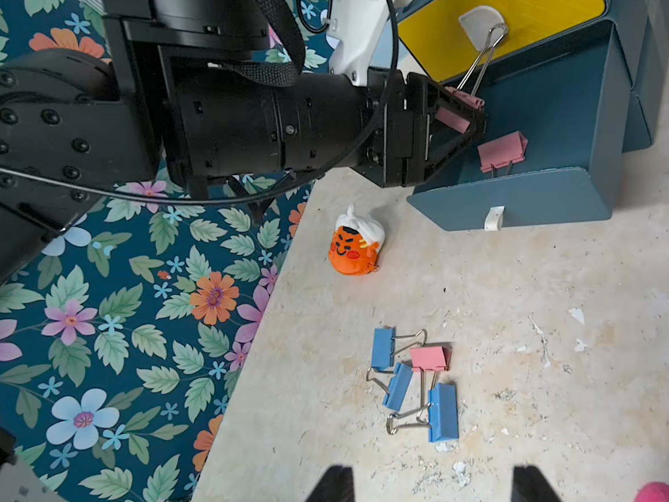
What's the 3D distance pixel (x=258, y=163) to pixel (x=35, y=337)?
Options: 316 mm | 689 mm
689 mm
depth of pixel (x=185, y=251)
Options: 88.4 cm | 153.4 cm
88.4 cm
